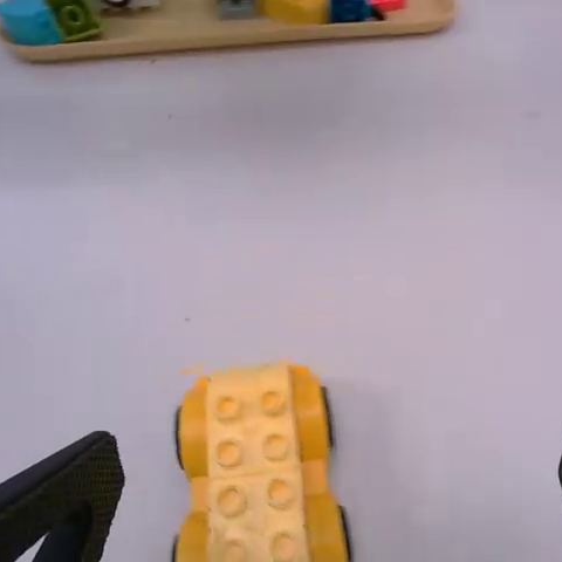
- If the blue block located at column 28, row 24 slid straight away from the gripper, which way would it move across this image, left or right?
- left
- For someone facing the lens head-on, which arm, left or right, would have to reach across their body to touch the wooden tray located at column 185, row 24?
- left
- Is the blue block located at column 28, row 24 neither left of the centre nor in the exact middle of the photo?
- no
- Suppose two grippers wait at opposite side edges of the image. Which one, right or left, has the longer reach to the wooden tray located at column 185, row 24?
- right
